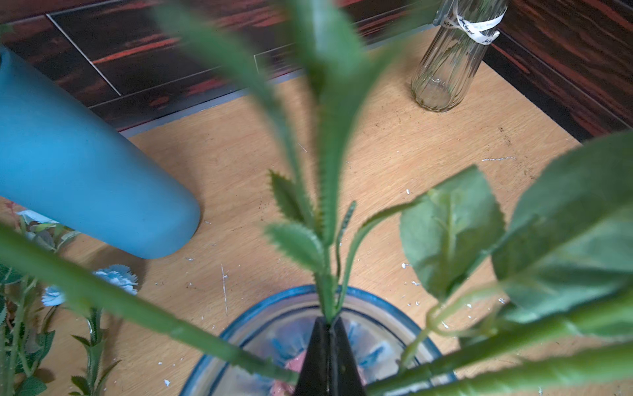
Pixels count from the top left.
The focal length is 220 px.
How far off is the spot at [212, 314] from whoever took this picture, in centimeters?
26.7 cm
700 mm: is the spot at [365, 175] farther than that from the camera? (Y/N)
N
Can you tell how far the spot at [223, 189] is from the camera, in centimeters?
33.4 cm
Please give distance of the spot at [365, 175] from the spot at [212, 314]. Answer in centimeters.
27.8 cm
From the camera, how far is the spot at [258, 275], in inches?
11.3 in
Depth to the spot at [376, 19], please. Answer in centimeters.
45.7 cm
